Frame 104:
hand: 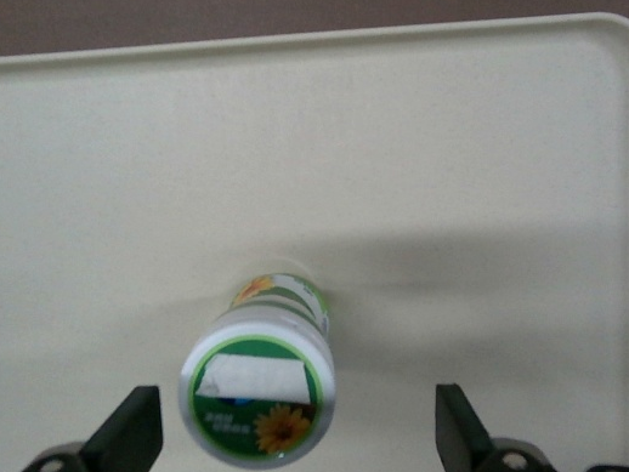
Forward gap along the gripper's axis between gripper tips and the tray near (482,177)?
9.0 centimetres

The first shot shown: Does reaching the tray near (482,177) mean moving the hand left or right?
right

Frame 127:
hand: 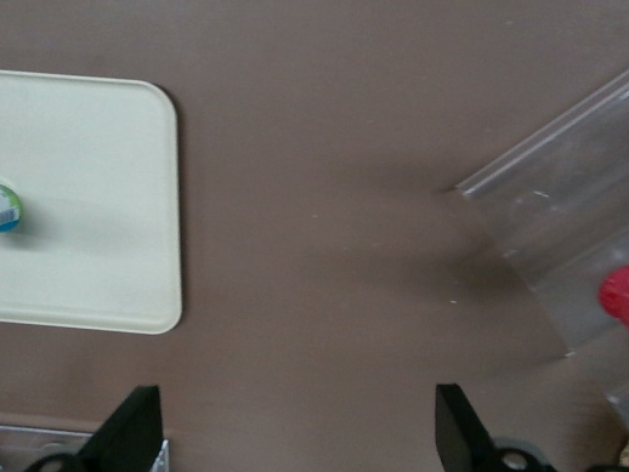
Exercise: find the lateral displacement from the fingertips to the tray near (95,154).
left by 22.3 centimetres

